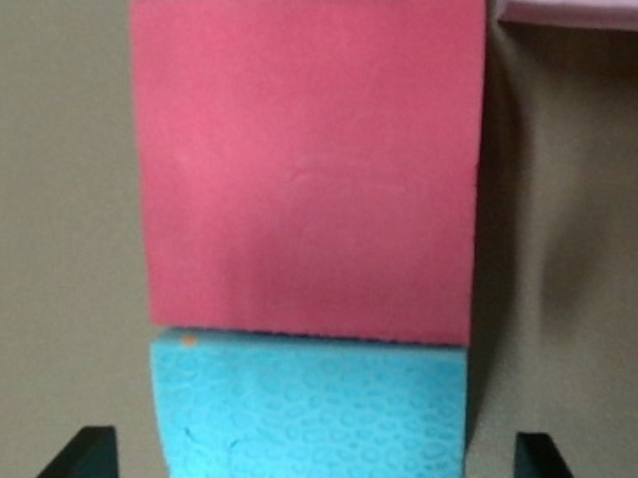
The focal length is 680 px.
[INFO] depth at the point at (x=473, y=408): 182 mm
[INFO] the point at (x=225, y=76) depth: 115 mm
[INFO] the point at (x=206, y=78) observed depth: 116 mm
